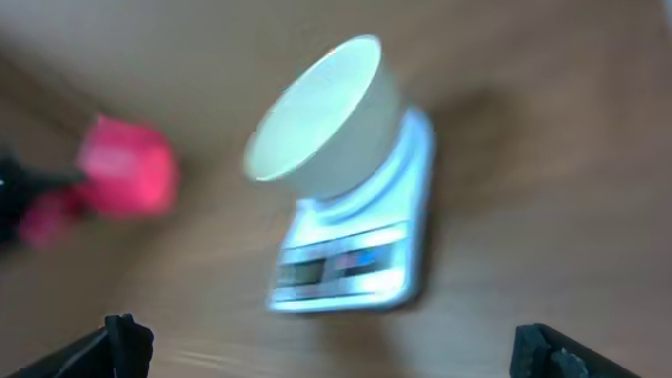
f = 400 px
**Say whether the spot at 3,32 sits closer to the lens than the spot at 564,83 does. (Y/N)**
N.

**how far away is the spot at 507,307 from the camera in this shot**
24.1 centimeters.

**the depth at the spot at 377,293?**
29.8 centimeters.

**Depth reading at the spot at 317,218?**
39.7 centimeters.

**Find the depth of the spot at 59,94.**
92.5 centimeters.

